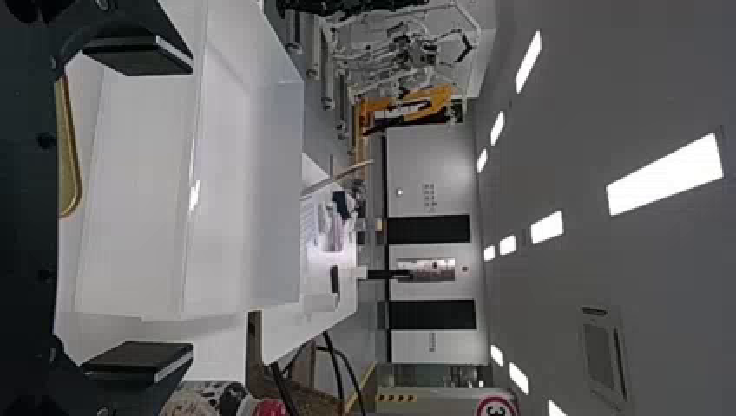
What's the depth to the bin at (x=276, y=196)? 0.56 m
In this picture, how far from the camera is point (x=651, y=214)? 2.68 m
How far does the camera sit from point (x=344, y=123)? 5.19 m
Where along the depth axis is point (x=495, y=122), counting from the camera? 8.09 m
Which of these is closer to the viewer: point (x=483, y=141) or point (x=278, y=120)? point (x=278, y=120)
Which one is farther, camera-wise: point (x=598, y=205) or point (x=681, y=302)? point (x=598, y=205)
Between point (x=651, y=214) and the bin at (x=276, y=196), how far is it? 3.01 m
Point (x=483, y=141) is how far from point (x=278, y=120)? 9.59 m
